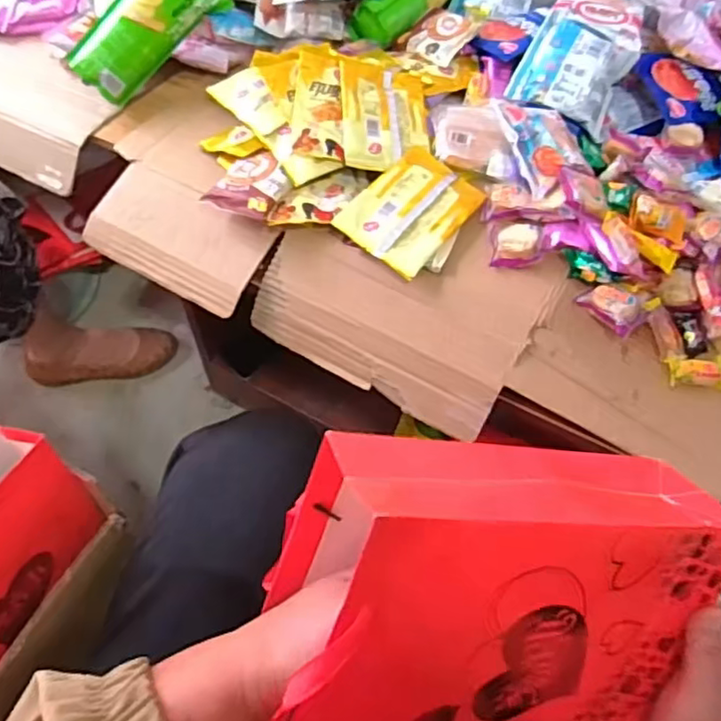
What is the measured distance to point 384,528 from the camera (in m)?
0.298

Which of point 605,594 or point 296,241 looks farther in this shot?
point 296,241

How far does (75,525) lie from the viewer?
2.003ft

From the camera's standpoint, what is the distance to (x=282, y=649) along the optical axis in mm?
345

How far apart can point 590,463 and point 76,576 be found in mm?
440

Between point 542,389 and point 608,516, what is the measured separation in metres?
0.214

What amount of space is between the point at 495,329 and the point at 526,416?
9.1 centimetres

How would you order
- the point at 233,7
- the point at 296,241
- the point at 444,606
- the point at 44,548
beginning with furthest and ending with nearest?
1. the point at 233,7
2. the point at 296,241
3. the point at 44,548
4. the point at 444,606

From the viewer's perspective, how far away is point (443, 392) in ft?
2.087

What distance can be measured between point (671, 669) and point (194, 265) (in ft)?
1.793

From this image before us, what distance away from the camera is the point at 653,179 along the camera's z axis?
2.141 feet

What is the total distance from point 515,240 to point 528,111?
14.9cm

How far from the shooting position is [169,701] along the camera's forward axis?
1.092 ft

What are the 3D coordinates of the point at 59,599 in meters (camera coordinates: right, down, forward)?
(-0.255, 0.200, 0.566)

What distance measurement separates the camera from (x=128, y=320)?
1232mm

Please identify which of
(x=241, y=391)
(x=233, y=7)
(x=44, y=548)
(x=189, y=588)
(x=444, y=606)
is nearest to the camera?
(x=444, y=606)

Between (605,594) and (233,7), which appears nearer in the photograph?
(605,594)

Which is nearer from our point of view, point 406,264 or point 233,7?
point 406,264

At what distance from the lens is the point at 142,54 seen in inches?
29.74

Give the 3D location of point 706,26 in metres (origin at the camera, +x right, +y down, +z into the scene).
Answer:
(0.409, -0.396, 0.708)

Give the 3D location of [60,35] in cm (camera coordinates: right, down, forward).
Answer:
(-38.9, -42.2, 78.8)

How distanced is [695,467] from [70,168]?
2.549ft

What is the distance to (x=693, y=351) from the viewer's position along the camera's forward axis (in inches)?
25.04
